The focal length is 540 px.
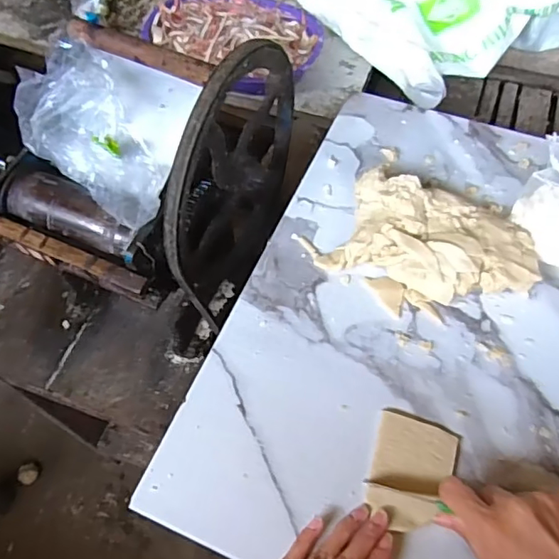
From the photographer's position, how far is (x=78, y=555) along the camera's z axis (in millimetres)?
1134

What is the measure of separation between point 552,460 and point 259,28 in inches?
29.83

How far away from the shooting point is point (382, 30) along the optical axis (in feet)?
2.835

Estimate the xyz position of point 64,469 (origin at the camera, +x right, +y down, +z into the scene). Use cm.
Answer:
(-47.0, 41.4, 118.8)

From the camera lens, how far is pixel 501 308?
479 mm

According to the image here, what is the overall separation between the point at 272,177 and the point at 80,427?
662mm

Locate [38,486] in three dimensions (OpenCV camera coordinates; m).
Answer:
(-0.524, 0.450, 1.181)

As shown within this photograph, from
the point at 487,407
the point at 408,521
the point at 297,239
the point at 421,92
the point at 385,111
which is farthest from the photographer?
the point at 421,92

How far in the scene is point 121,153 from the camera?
54.9 centimetres

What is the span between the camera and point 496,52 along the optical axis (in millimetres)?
903

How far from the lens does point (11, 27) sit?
100.7 centimetres

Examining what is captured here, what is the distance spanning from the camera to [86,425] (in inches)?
41.13

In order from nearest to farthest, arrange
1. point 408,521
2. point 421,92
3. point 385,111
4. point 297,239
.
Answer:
1. point 408,521
2. point 297,239
3. point 385,111
4. point 421,92

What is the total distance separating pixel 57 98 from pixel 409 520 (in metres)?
0.476

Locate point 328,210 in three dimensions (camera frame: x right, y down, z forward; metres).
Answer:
(0.050, -0.069, 0.539)

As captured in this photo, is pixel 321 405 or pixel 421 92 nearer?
pixel 321 405

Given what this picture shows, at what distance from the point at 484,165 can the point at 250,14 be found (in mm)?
559

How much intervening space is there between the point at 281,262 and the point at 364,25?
0.566 metres

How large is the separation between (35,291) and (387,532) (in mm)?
589

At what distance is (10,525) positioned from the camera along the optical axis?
1138 mm

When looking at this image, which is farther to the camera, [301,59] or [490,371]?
[301,59]

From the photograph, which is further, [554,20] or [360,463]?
[554,20]

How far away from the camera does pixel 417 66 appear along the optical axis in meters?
0.854
